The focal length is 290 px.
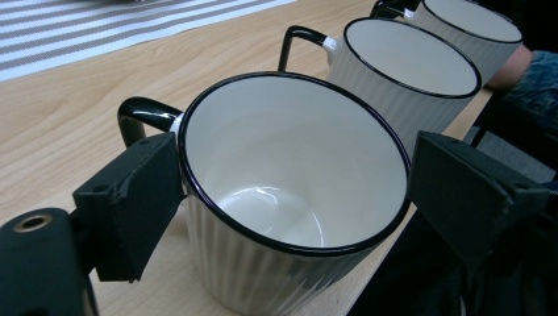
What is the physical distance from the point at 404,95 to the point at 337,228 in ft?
0.27

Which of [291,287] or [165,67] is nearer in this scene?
[291,287]

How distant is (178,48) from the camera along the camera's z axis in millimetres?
305

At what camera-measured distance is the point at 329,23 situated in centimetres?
41.8

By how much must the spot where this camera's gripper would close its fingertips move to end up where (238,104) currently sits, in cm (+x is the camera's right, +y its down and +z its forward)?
(-2.4, -2.1, 2.7)

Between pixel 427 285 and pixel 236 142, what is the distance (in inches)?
7.87

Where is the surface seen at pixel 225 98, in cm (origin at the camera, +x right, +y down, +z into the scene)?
(-2.4, -2.7, 12.7)

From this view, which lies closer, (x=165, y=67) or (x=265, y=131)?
(x=265, y=131)

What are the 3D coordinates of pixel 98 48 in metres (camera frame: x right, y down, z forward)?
(-0.179, -0.109, 0.279)

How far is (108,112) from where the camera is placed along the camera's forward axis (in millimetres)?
229

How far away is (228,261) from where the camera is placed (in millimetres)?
102

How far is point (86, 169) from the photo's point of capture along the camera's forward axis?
194mm

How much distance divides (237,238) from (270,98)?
77 millimetres

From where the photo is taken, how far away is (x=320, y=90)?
0.14 meters

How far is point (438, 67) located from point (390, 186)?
11.3 cm

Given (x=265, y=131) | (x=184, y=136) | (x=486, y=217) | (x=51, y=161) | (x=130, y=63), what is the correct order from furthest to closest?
(x=130, y=63)
(x=51, y=161)
(x=265, y=131)
(x=184, y=136)
(x=486, y=217)

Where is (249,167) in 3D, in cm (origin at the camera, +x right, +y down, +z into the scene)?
(-1.8, 0.6, 17.0)

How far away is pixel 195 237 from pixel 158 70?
21.6 centimetres

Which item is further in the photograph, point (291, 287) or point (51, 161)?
point (51, 161)

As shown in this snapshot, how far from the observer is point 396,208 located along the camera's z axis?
0.10 metres

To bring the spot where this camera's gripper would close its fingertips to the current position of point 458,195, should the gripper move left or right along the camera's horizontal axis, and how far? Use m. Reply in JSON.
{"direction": "right", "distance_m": 0.043}

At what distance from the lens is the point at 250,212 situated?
0.574 feet

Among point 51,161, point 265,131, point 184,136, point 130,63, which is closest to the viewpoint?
point 184,136

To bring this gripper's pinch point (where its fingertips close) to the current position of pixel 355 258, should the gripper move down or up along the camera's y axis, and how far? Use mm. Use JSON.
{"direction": "down", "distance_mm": 38}

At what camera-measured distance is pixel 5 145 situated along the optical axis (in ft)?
0.64

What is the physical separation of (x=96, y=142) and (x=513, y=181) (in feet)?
0.78

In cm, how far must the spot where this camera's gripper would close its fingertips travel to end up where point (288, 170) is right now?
6.7
